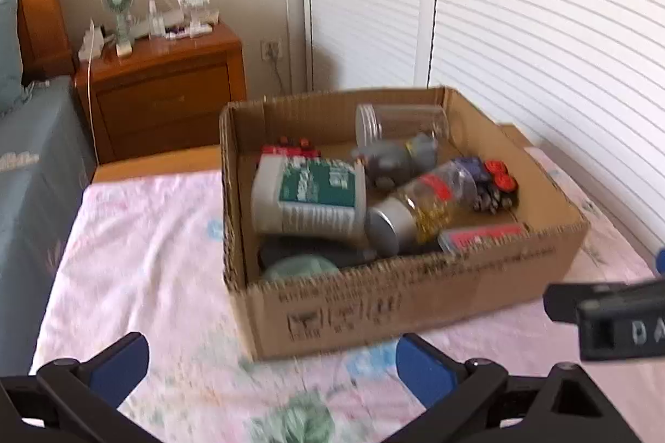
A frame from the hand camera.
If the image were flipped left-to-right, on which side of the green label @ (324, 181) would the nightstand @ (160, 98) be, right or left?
right
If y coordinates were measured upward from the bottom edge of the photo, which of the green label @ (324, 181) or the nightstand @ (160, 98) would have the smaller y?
the green label
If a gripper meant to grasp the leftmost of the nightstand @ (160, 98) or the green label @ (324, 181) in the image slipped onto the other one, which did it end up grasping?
the green label
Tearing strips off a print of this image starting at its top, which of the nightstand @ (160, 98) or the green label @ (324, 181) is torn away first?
the nightstand
